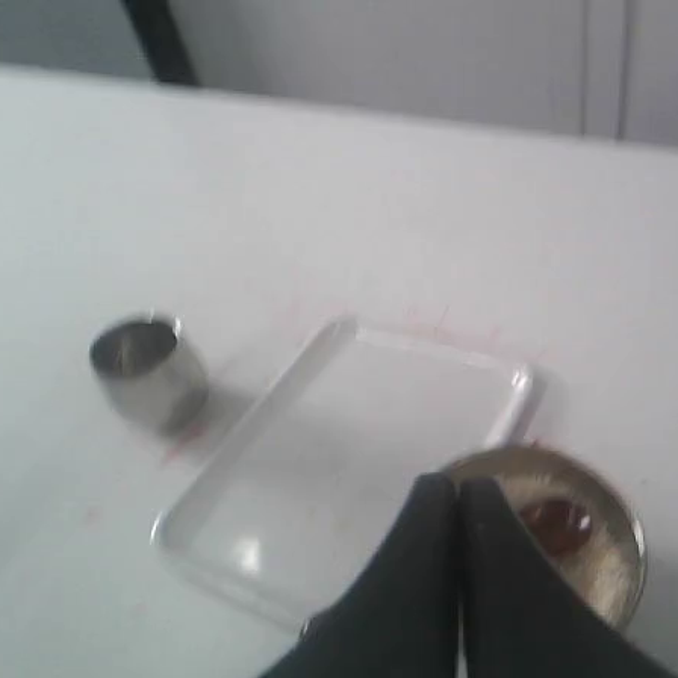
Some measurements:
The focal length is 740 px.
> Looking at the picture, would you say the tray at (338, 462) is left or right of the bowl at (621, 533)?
left
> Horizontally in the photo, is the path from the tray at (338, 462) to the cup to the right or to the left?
left
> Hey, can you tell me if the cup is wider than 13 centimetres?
Nope.
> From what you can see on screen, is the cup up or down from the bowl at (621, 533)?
up
